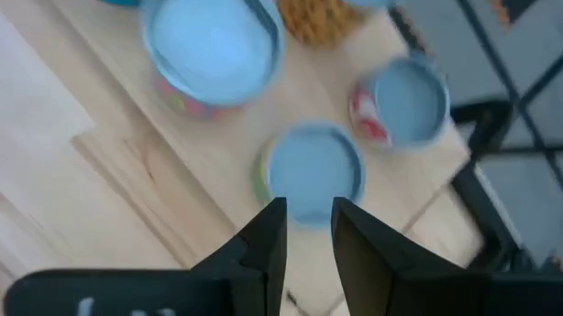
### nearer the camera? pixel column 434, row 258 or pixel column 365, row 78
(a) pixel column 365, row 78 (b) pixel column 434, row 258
(b) pixel column 434, row 258

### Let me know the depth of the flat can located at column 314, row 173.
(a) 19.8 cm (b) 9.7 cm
(a) 19.8 cm

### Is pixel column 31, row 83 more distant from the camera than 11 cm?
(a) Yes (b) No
(a) Yes

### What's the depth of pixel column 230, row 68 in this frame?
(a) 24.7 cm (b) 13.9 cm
(b) 13.9 cm

